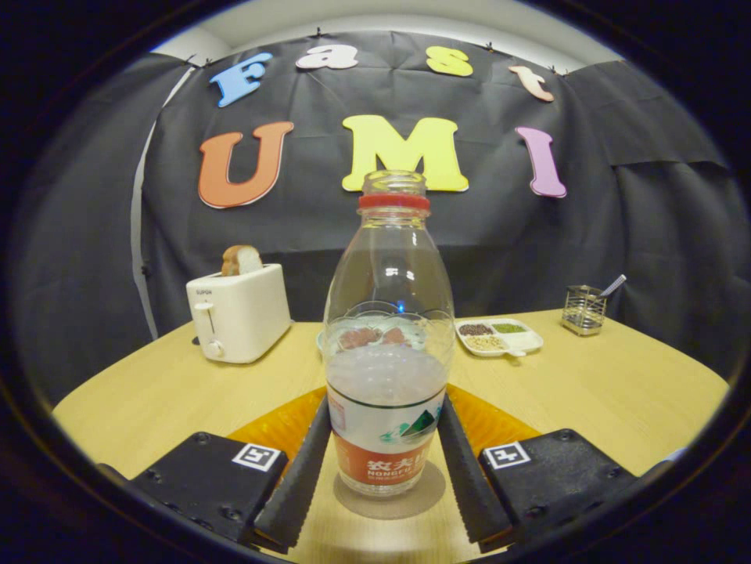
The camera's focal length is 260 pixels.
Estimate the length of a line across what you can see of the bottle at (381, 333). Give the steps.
True size ≈ 5.6 cm
Edges: (323, 333), (454, 333)
Size in pixels = 454 − 323 = 131 px
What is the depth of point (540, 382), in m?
0.288
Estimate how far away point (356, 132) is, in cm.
57.9
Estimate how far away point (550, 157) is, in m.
0.621
